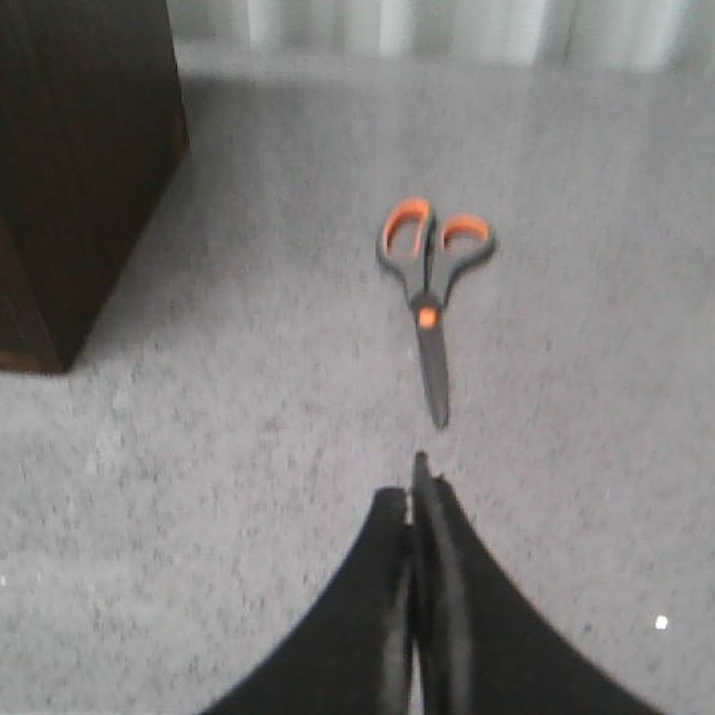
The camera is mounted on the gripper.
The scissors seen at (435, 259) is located 36.2 cm from the end effector's fingertips.
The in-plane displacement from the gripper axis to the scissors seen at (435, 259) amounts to 1.5 cm right and 4.5 cm down.
